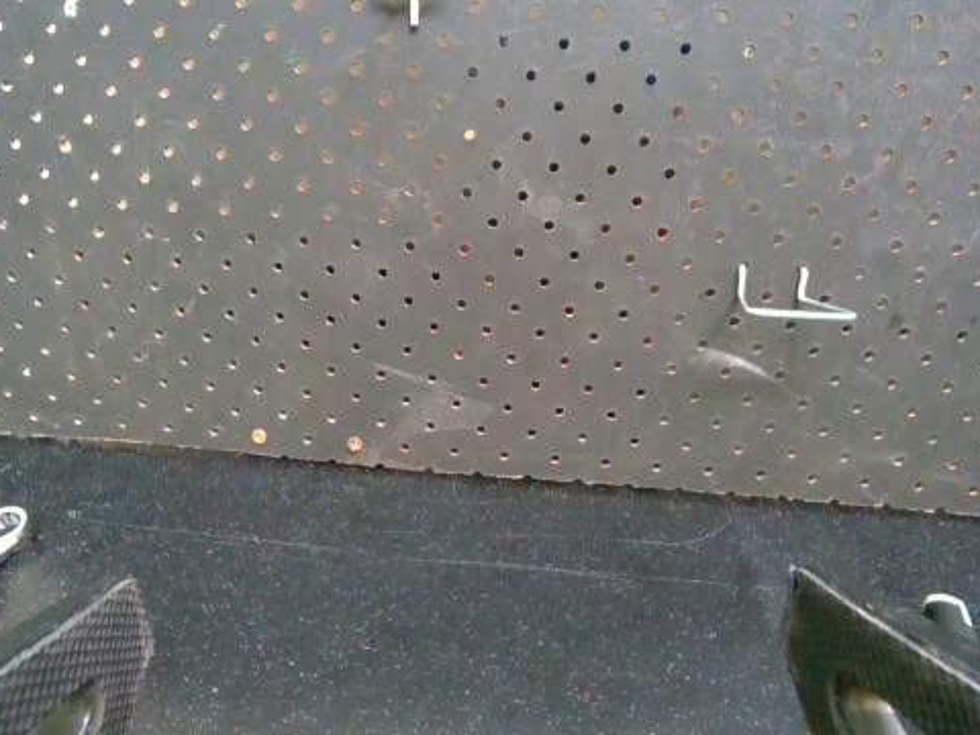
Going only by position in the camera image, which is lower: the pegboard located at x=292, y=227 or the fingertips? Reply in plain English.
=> The fingertips are lower in the camera image.
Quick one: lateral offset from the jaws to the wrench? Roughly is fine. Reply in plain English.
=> 0.22 m to the left to line up with the wrench.
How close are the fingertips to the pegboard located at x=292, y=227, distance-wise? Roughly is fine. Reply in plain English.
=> It measures 0.26 m.
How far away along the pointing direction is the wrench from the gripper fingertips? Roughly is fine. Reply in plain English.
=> About 0.16 m.
